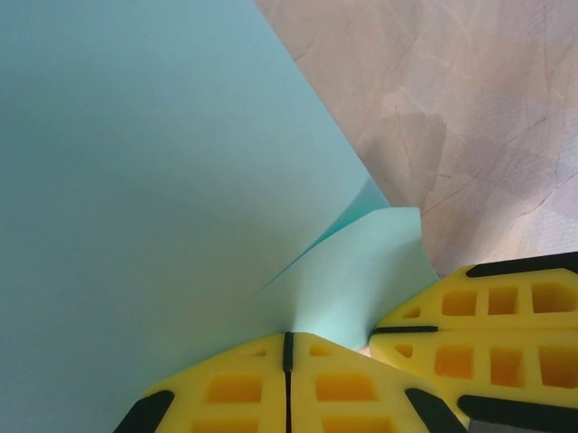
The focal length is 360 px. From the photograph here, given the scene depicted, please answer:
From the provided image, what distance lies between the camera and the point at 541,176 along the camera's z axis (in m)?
0.14

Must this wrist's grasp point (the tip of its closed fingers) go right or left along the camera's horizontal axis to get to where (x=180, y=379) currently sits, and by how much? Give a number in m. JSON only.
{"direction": "left", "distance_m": 0.020}

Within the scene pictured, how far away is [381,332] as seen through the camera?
0.11 metres

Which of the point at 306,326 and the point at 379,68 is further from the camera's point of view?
the point at 306,326

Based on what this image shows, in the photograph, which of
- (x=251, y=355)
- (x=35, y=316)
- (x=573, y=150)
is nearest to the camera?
(x=35, y=316)

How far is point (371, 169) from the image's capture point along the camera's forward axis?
0.08m

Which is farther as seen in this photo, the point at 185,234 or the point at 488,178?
the point at 488,178

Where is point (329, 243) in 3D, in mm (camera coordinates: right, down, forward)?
(11, 6, 83)

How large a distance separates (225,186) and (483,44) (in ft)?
0.23

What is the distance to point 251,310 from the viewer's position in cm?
7.9

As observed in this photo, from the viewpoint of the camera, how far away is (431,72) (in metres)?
0.08

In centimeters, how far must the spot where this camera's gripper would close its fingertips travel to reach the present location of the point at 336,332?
1.9

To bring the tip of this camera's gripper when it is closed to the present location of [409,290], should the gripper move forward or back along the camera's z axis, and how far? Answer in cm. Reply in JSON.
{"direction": "forward", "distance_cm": 2.4}

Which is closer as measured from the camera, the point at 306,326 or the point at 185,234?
the point at 185,234

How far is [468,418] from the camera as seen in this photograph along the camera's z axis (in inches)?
3.21

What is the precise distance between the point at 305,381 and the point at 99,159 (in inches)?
1.99

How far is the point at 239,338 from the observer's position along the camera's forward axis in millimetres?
82

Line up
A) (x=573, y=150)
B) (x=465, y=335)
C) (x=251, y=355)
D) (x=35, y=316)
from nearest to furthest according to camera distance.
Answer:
1. (x=35, y=316)
2. (x=251, y=355)
3. (x=465, y=335)
4. (x=573, y=150)

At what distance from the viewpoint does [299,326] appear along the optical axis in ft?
0.30

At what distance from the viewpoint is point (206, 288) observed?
0.07 m

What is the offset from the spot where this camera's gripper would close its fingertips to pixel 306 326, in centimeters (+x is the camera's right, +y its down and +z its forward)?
(0.5, -0.6, 0.2)

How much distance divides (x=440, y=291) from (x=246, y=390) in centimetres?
7.4

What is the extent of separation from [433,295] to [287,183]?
7.4 cm

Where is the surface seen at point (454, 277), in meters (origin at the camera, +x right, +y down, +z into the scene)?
(0.056, 0.020, 0.116)

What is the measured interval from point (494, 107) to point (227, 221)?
83 millimetres

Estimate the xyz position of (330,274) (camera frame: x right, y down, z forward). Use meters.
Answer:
(0.012, 0.014, 0.089)
